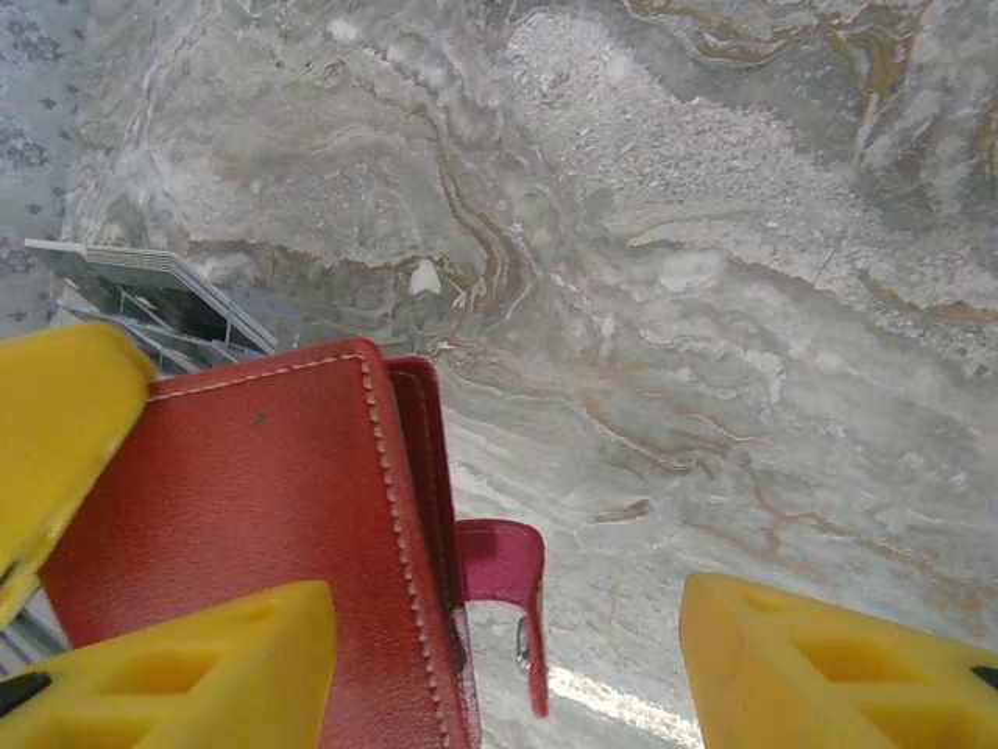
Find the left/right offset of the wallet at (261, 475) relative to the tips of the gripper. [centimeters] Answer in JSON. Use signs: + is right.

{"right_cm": -4.5}

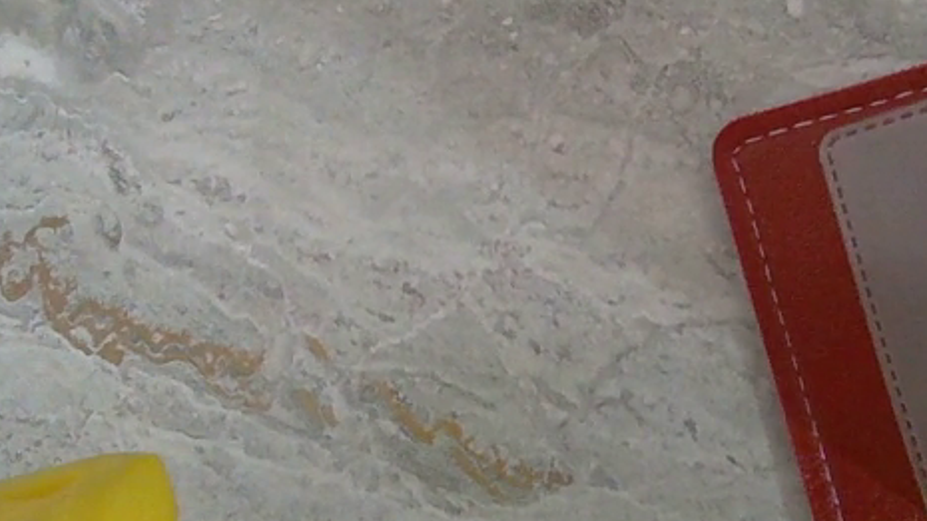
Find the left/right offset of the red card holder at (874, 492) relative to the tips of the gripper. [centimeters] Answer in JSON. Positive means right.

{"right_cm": 4.1}

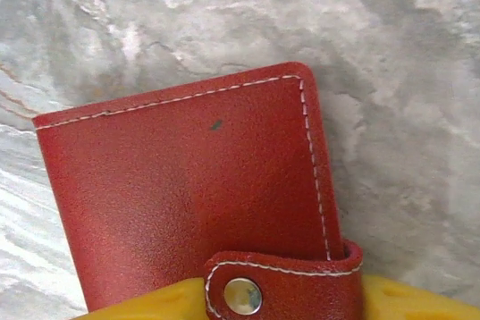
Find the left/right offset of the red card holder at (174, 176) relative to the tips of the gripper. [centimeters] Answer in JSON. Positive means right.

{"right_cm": -2.7}

